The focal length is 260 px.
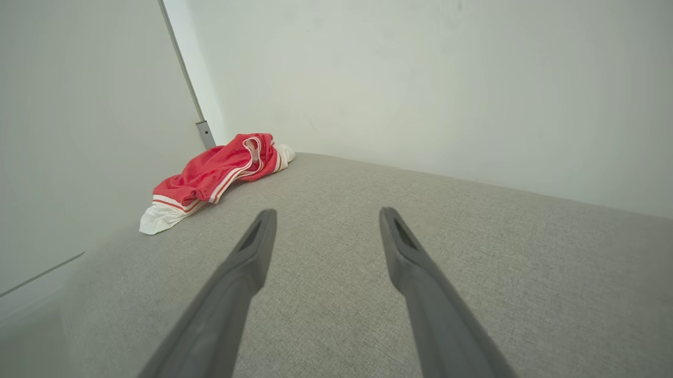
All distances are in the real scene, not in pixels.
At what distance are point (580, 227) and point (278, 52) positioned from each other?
2.530 ft

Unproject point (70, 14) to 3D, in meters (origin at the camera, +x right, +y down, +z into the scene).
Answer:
(-0.779, -0.568, 0.686)

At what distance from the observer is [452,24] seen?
43.3 centimetres

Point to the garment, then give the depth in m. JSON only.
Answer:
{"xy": [216, 175], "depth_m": 0.448}

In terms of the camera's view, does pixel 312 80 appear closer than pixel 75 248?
Yes

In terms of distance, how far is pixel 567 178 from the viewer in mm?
424

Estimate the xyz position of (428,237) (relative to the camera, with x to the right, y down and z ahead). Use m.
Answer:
(0.095, 0.030, 0.263)

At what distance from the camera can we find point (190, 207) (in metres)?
0.394

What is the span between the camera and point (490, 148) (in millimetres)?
483

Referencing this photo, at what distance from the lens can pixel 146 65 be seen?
865mm

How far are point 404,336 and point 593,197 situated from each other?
1.500 ft

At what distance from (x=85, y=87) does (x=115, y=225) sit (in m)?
0.464

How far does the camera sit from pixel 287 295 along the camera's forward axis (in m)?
0.232

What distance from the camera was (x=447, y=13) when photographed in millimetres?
430

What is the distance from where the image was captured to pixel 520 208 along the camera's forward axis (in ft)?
0.952

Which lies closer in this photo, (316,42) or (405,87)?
(405,87)

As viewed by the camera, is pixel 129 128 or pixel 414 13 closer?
pixel 414 13

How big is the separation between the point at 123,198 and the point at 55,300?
70.8 cm
